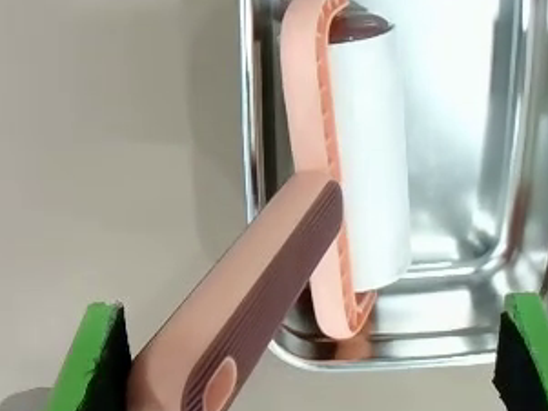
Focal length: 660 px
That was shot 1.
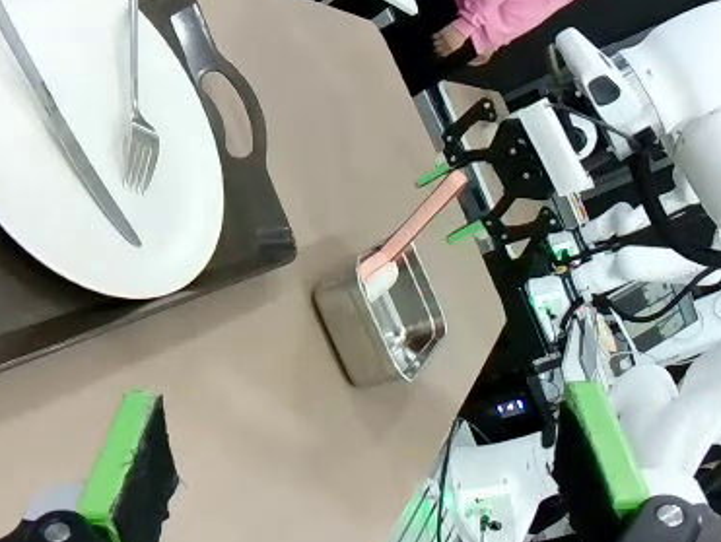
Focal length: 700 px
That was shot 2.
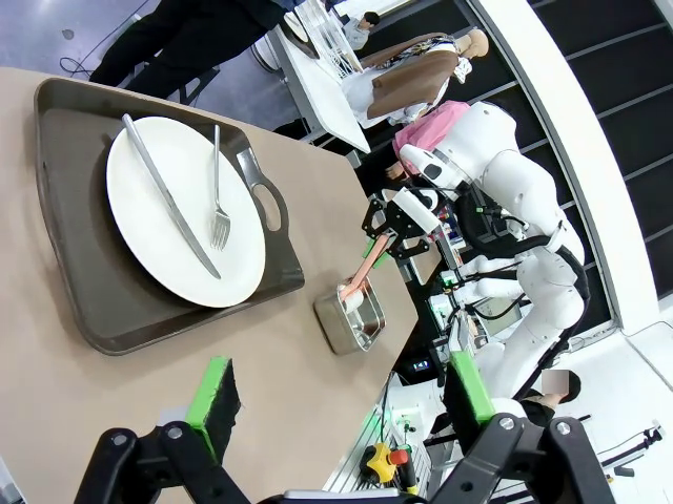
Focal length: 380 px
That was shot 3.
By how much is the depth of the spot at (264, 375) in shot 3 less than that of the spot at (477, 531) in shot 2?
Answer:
61.9 cm.
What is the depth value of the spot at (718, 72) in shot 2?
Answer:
About 54.4 cm.
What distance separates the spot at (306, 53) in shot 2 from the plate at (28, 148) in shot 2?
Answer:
About 54.7 cm.
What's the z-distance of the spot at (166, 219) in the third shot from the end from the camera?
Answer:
About 29.6 cm.
